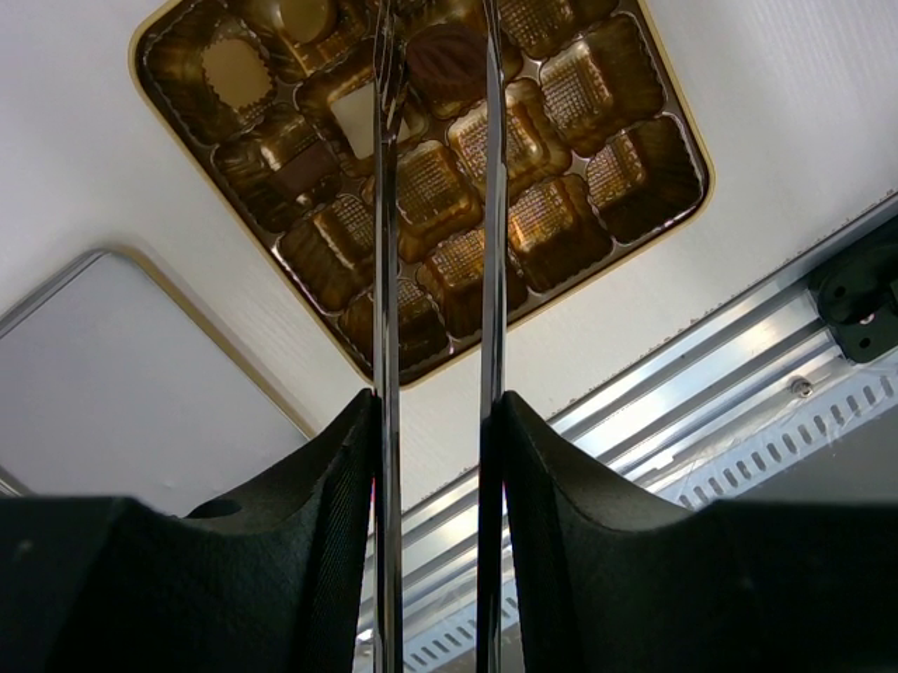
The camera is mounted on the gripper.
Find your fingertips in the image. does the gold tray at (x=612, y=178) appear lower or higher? higher
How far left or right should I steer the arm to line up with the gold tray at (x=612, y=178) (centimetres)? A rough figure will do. 8cm right
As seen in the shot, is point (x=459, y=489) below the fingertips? yes
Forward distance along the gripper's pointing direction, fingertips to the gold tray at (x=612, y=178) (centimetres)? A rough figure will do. 15cm
